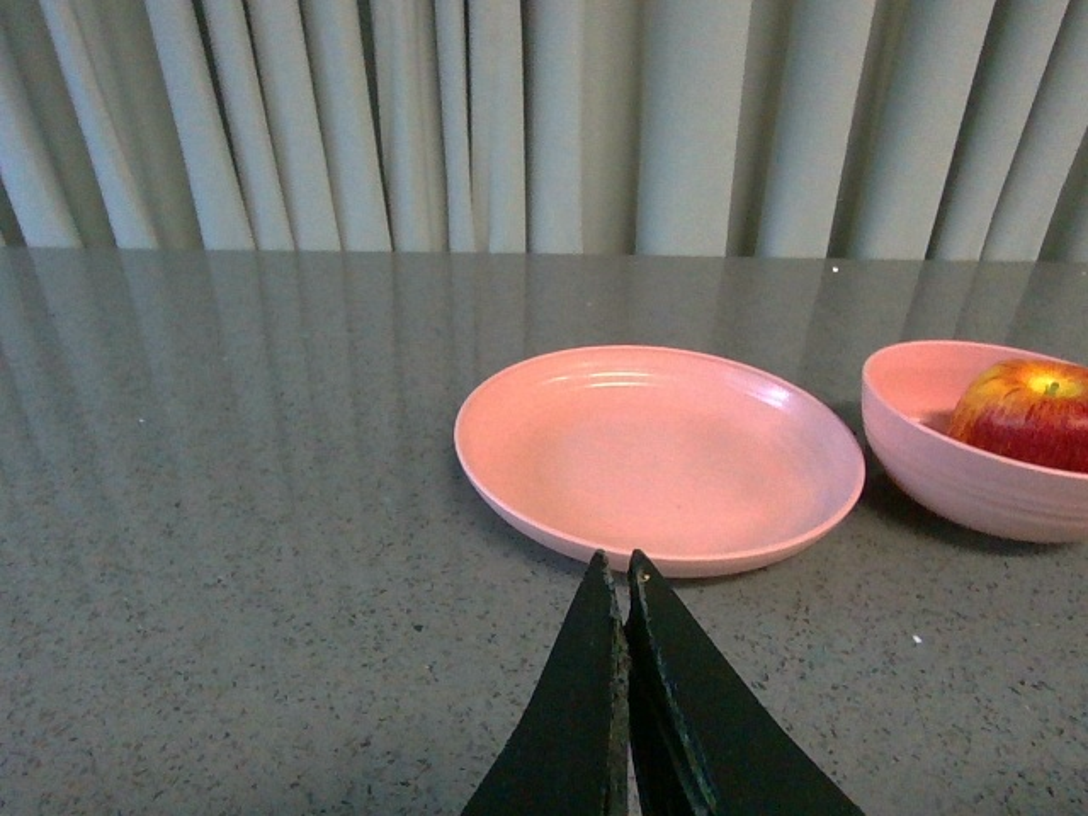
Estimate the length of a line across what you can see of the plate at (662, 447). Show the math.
Physical span: about 18.5 cm
Opposite edges: (455, 433), (862, 489)
Span in the image = sqrt((862 - 455)^2 + (489 - 433)^2) = 411 px
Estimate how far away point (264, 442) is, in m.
0.37
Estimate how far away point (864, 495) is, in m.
0.34
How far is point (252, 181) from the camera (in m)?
0.67
